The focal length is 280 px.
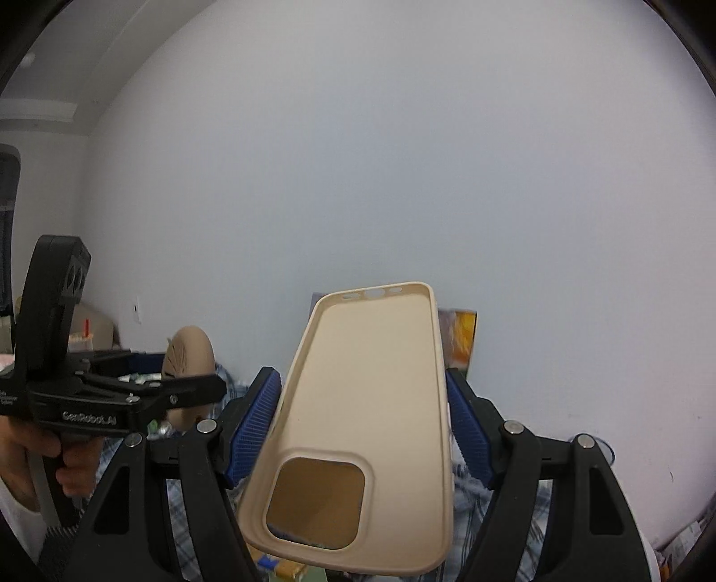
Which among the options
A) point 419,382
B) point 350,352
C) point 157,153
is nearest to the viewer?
point 419,382

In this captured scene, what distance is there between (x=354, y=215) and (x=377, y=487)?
1.427 feet

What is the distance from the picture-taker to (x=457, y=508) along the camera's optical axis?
30.7 cm

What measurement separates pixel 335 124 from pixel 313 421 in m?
0.509

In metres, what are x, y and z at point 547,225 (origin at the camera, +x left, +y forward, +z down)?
(-0.297, 0.347, -0.116)

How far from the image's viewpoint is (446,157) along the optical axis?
0.388 meters

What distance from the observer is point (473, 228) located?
1.291 feet

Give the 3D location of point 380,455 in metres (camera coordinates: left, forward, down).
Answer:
(-0.008, 0.089, 0.057)

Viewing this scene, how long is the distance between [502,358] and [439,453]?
1.272 ft

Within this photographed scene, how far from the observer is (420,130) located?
0.394m

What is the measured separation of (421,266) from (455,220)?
0.304ft

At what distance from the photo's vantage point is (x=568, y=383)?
14.34 inches

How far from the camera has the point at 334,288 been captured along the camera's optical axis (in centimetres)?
49.3

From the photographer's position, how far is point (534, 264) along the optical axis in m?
0.366

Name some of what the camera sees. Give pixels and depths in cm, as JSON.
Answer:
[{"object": "beige phone case", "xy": [361, 404], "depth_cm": 10.8}]

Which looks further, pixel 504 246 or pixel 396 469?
pixel 504 246

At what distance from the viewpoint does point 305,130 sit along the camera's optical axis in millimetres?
466

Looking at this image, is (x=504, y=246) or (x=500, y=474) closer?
(x=500, y=474)
